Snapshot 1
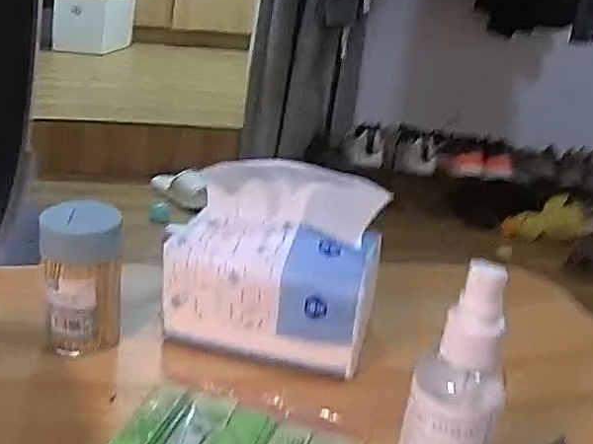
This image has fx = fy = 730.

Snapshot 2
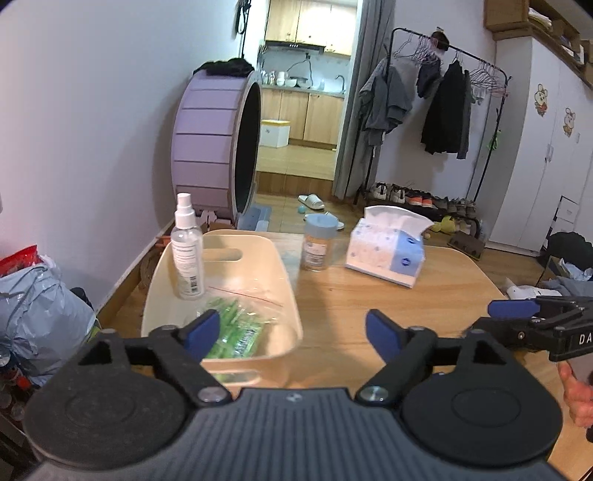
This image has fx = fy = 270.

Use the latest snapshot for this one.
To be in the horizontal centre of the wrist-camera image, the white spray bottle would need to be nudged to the right.
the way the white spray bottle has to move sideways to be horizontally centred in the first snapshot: left.
